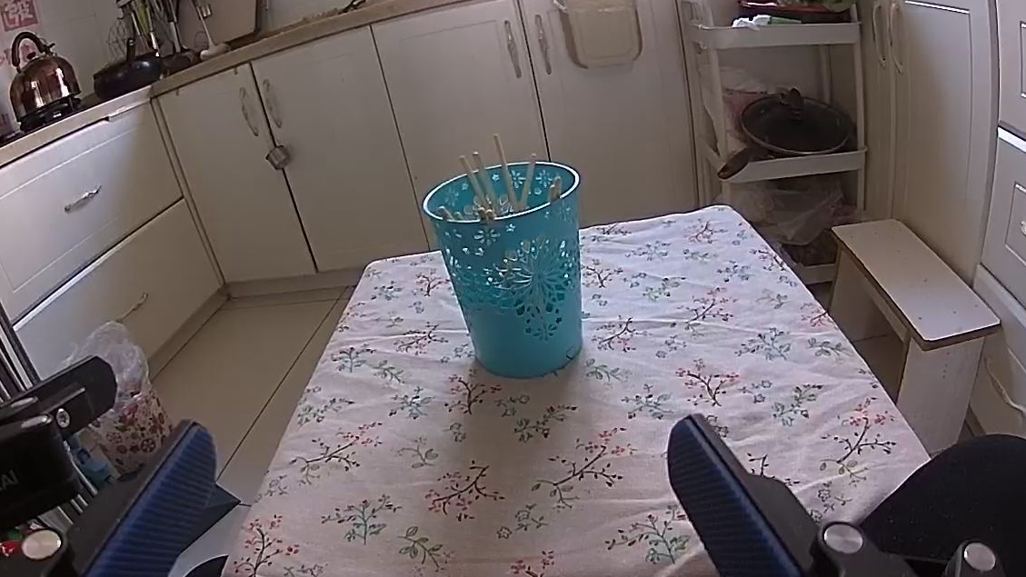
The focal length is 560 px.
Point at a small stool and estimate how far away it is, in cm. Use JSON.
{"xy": [894, 282], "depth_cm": 66.6}
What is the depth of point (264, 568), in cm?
33.2
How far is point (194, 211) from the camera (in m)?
1.647
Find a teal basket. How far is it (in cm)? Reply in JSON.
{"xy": [515, 265], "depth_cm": 41.9}
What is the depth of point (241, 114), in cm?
145.9
